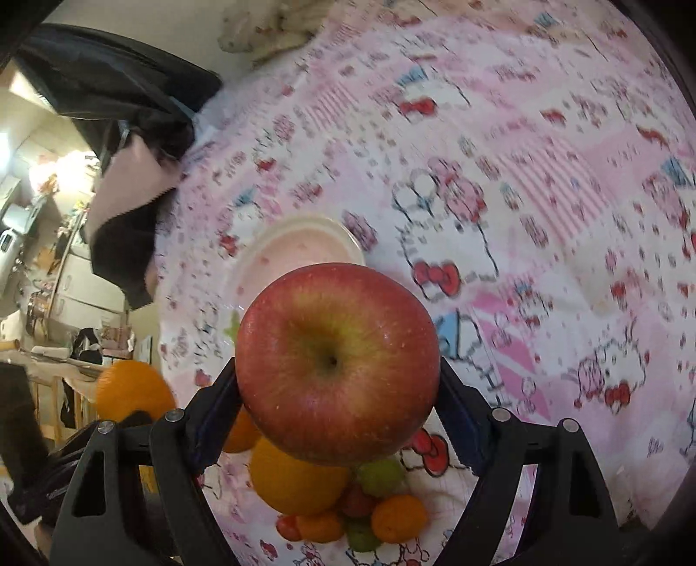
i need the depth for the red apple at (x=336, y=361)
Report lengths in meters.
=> 0.088
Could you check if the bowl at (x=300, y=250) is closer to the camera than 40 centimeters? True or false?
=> true
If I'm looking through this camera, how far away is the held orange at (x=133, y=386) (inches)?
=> 5.6
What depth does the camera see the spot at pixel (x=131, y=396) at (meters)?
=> 0.135
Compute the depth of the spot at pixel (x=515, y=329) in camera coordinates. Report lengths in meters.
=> 0.166
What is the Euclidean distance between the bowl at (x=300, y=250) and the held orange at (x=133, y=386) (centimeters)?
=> 22.7
